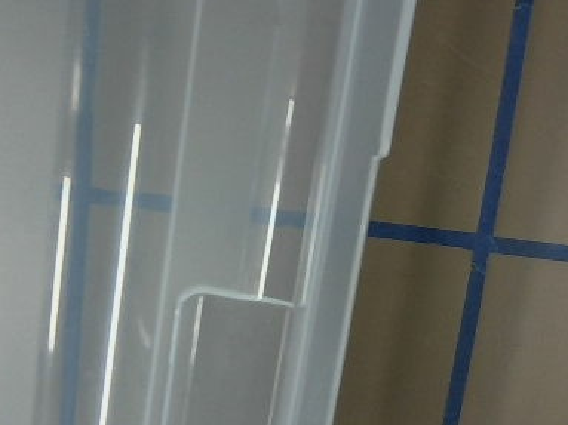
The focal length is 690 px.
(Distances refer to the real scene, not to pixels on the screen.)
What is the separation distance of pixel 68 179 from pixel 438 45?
225 mm

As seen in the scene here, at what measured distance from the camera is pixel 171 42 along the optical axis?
38.6 cm

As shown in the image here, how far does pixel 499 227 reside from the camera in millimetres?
405

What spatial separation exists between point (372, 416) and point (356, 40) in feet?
0.976

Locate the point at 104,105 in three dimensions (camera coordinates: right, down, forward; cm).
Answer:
(-10.2, -6.1, 39.4)

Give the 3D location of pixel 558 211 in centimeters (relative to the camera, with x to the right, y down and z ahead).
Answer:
(16.1, -0.1, 40.3)

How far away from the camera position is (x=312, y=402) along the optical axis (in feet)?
0.706

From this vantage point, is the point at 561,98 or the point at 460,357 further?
the point at 460,357

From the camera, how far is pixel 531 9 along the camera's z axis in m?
0.378

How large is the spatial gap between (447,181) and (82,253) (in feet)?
0.719

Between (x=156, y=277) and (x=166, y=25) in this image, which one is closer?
(x=166, y=25)

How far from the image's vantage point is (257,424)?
1.425ft

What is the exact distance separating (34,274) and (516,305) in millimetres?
290

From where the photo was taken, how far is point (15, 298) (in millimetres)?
419

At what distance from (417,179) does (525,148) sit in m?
0.065

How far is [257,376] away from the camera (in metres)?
0.427

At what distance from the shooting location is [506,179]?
39.9 centimetres

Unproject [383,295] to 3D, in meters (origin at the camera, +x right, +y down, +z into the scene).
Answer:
(0.060, 0.050, 0.415)

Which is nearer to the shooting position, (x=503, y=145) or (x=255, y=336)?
(x=503, y=145)

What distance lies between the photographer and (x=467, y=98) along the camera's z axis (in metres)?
0.390

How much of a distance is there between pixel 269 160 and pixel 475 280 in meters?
0.143
